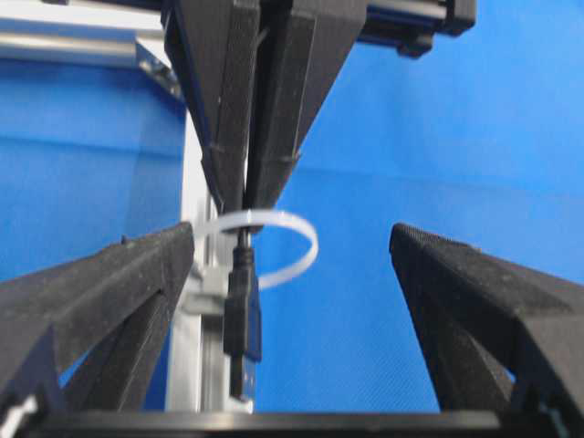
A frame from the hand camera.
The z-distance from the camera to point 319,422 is 6.5 cm.
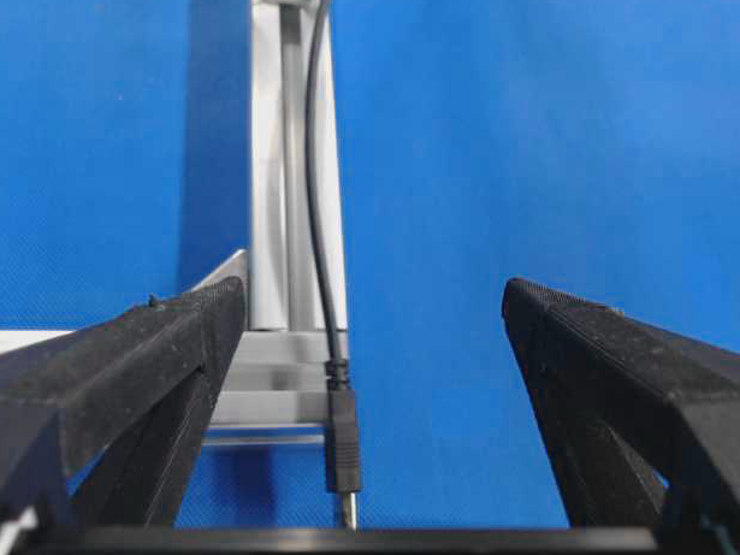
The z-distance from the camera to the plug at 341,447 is 20.9 cm.
